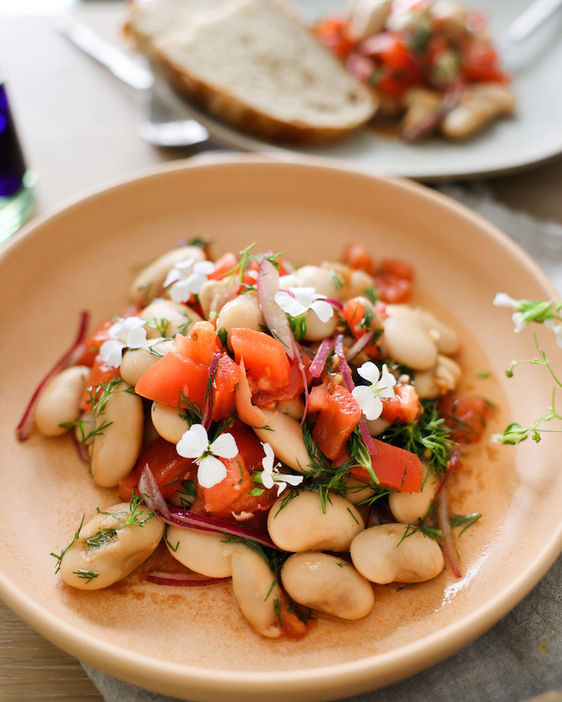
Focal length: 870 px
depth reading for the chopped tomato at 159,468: 10in
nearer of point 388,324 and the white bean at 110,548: The white bean at 110,548
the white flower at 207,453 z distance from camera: 9in
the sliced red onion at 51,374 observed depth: 11in
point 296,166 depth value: 13in
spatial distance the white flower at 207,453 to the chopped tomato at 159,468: 1in
